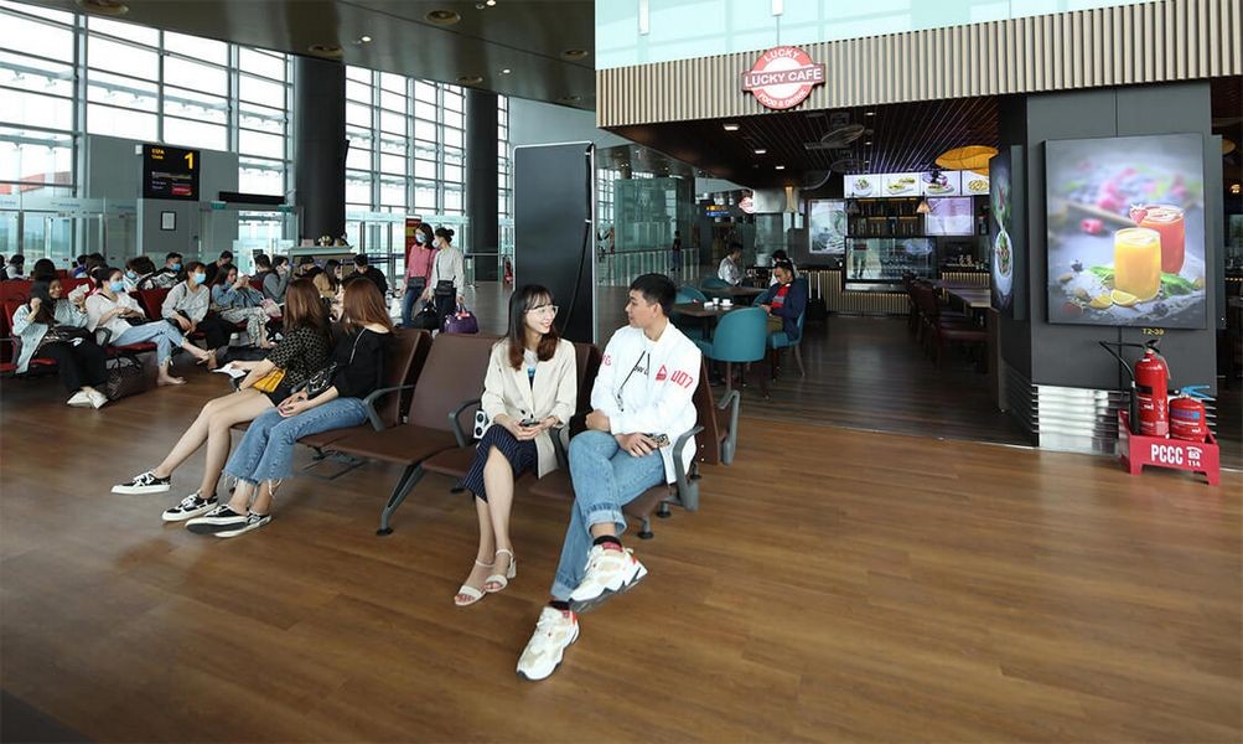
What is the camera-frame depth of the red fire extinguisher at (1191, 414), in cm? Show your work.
Edge pixels: (1189, 386), (1188, 441)
Actual span across the line of sight ≈ 34.4 cm
Span in pixels = sqrt((1189 - 1188)^2 + (441 - 386)^2) = 55 px
Focal length ≈ 700 px
Depth = focal length * actual span / span in pixels = 700 * 34.4 / 55 = 437.8 cm
